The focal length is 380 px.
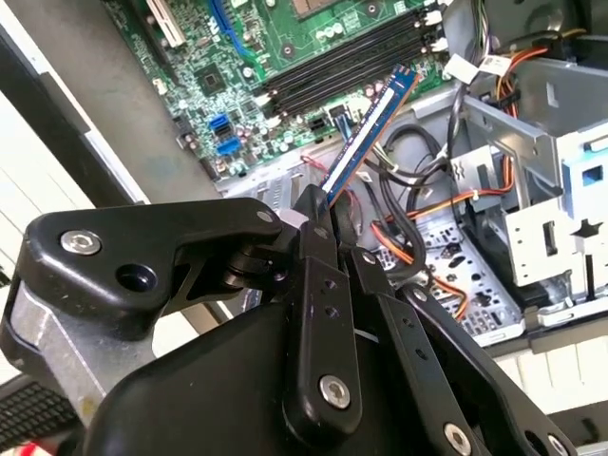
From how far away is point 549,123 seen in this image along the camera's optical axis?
299 mm

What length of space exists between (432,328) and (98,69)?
0.278 metres

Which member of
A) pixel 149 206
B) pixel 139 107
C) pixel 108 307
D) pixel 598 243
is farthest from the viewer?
pixel 139 107

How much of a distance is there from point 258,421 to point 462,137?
357mm

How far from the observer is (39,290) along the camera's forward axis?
0.066 meters

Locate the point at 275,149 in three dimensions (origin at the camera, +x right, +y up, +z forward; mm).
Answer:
(-26, 74, 357)

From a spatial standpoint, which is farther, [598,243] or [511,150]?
[511,150]

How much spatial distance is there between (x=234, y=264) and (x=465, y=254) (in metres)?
0.316

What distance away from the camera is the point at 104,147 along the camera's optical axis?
0.202 metres

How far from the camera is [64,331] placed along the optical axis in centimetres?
6.4

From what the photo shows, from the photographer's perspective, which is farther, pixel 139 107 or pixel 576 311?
pixel 139 107

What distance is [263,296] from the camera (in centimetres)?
11.0

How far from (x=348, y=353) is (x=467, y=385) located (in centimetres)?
4.0

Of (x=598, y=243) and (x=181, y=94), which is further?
(x=181, y=94)

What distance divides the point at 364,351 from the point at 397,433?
0.066ft

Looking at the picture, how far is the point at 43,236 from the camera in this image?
0.066 meters

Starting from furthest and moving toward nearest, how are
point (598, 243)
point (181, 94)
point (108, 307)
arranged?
point (181, 94)
point (598, 243)
point (108, 307)

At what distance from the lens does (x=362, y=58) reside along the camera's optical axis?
0.314m

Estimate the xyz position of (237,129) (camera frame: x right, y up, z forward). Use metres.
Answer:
(-0.061, 0.090, 0.347)

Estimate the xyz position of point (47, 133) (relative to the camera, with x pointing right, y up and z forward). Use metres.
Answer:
(-0.132, 0.048, 0.192)

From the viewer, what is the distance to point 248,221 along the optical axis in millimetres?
103

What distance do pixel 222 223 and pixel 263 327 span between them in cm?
3.1

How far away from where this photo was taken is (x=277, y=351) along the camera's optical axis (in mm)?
75
